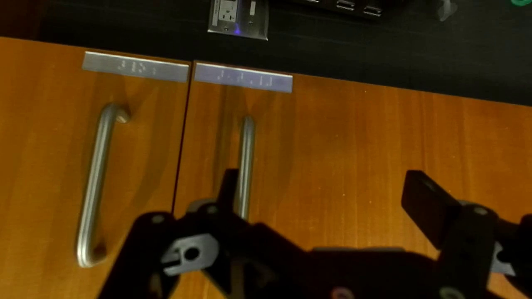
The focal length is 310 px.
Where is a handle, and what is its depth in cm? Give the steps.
Position in the image: (91, 256)
Edge pixels: (86, 267), (116, 104)
Size in pixels = sqrt((116 - 86)^2 + (267 - 104)^2) = 166 px
Physical size: about 10.0 cm
Distance = focal length * physical size / size in pixels = 310 * 10.0 / 166 = 18.7 cm
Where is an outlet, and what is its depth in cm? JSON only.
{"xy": [224, 17], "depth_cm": 56.8}
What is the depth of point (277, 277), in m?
0.078
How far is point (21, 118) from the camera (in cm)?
21.1
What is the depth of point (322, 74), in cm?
58.4
